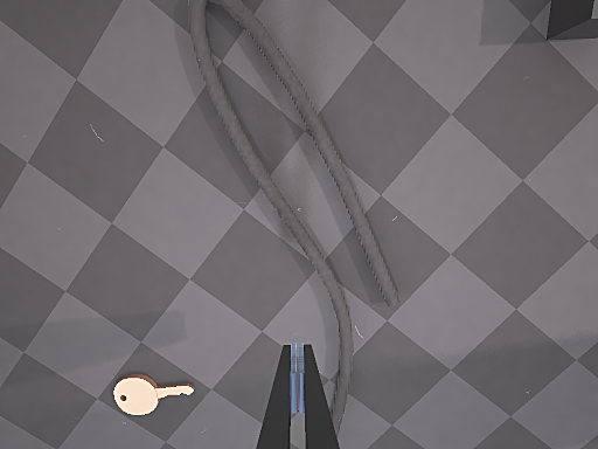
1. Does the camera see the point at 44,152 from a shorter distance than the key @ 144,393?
yes
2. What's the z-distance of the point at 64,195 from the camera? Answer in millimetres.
153 millimetres
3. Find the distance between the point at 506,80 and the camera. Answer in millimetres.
138 millimetres
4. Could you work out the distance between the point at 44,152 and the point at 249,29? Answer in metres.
0.114 metres
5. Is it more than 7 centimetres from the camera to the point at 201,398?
yes
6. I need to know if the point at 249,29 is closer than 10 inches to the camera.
yes
